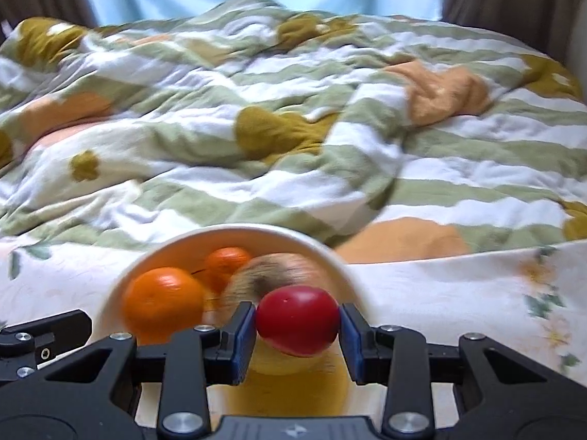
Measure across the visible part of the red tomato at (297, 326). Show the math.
True size ≈ 2.5 cm
Edges: (297, 285), (297, 356)
Size in the image = 356 - 285 = 71 px
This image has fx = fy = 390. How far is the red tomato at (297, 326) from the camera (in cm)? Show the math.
Depth = focal length × true size / size in the image = 390 × 2.5 / 71 = 13.7 cm
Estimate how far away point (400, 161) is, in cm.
62.3
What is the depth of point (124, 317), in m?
0.232
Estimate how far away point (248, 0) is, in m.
1.035
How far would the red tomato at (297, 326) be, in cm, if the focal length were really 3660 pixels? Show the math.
Depth = focal length × true size / size in the image = 3660 × 2.5 / 71 = 128.9 cm
